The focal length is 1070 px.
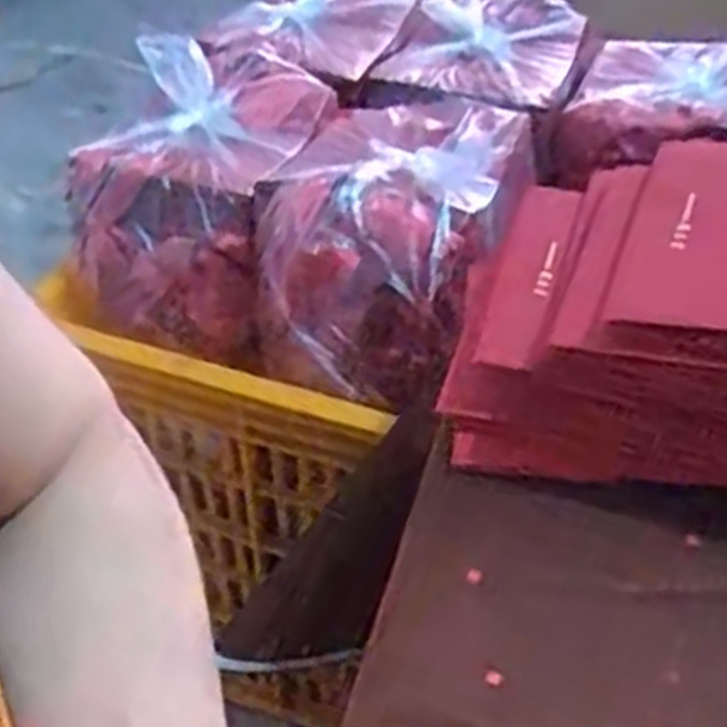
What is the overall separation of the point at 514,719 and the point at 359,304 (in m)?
0.307

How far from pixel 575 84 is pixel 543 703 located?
56.7 centimetres

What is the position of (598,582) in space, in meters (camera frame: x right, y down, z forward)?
(0.091, 0.085, 0.420)

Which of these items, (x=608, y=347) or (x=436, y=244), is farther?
(x=436, y=244)

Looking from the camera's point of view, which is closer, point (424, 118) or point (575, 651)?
point (575, 651)

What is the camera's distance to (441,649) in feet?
1.298

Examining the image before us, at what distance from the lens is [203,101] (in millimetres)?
746

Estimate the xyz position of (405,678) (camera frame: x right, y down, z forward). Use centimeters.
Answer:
(1.5, 11.3, 38.8)

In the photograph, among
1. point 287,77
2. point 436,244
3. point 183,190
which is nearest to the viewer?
point 436,244

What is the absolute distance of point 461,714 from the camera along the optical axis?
0.378 metres

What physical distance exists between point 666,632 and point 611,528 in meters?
0.049

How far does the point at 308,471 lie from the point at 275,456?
0.078 ft

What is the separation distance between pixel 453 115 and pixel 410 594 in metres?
0.391

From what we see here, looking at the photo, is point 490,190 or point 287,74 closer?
point 490,190

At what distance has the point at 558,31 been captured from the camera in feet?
2.743

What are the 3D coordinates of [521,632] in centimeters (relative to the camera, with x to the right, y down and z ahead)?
(5.9, 10.0, 40.4)

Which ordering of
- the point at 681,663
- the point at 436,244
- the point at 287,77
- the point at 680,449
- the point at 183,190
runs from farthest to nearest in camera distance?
the point at 287,77 → the point at 183,190 → the point at 436,244 → the point at 680,449 → the point at 681,663

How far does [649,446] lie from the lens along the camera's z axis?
44.5cm

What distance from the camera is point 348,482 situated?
0.701 m

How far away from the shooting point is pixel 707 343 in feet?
1.288

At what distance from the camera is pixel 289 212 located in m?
0.640

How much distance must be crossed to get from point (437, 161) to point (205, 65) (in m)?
0.232

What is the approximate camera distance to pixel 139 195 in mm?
694
